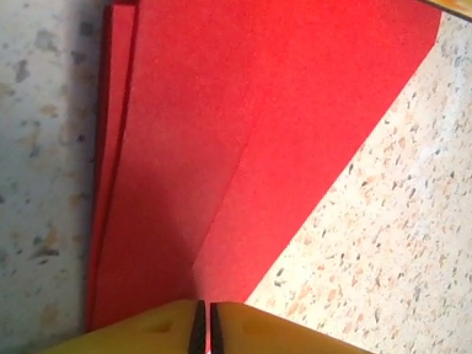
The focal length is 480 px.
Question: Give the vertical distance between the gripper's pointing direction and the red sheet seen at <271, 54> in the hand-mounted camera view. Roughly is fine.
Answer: Up 5 cm

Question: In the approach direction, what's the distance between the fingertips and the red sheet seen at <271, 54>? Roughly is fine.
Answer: 2 cm

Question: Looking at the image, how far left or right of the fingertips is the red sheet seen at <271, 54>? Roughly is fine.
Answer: Right 1 cm

